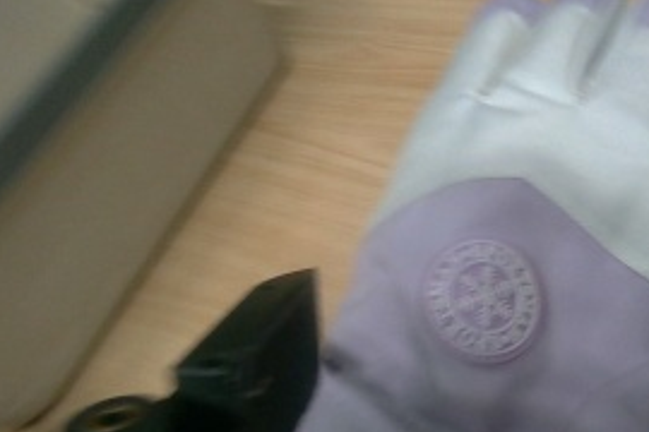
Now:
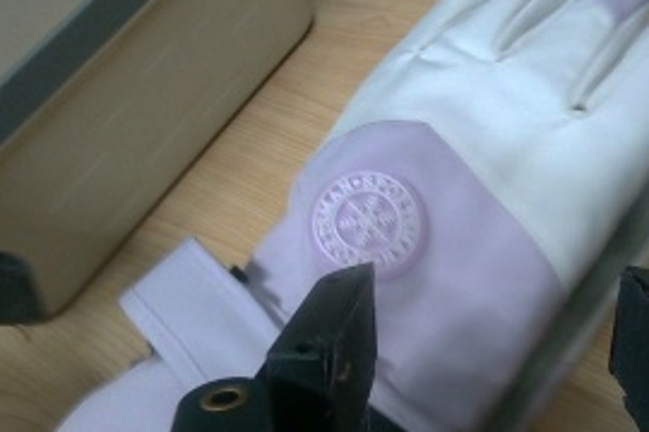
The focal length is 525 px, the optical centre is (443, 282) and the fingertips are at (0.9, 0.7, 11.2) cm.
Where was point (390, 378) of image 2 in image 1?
out of view
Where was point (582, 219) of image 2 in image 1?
out of view
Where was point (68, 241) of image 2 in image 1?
[53, 332]
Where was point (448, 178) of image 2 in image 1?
[556, 236]
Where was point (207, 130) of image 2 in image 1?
[187, 187]
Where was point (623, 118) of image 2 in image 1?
out of view
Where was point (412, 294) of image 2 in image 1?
[542, 368]
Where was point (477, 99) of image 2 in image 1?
[569, 148]
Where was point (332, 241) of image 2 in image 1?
[452, 325]
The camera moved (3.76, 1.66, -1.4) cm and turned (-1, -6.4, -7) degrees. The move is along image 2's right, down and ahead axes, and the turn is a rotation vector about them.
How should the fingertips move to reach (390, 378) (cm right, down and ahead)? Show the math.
Match in image 1: out of view, so can't triangulate
Depth by eye: about 10.4 cm
Right of the camera = (x - centre x) * depth / focal length = (390 - 443) * 10.4 / 525 = -1.0 cm
Down from the camera = (y - centre y) * depth / focal length = (378 - 282) * 10.4 / 525 = 1.9 cm
From the fingertips = (right, down, depth) - fingertips = (-1.0, 1.9, 10.4) - (0.9, 0.7, 11.2) = (-1.9, 1.2, -0.8) cm
If I closed now, would that point be between the fingertips? yes
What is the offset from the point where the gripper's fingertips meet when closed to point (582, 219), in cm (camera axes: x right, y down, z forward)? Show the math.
Match in image 1: out of view, so can't triangulate
Depth by eye: about 11.2 cm
Right of the camera = (x - centre x) * depth / focal length = (582 - 443) * 11.2 / 525 = 3.0 cm
Down from the camera = (y - centre y) * depth / focal length = (219 - 282) * 11.2 / 525 = -1.3 cm
From the fingertips = (right, down, depth) - fingertips = (3.0, -1.3, 11.2) - (0.9, 0.7, 11.2) = (2.1, -2.0, 0.0) cm
If I closed now, would that point be between the fingertips? no
